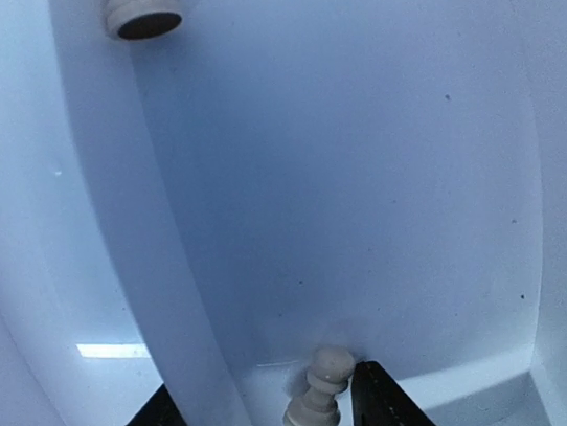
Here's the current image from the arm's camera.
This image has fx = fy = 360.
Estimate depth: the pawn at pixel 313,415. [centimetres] 8.3 cm
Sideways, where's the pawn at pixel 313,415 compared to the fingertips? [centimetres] right by 0.9 cm
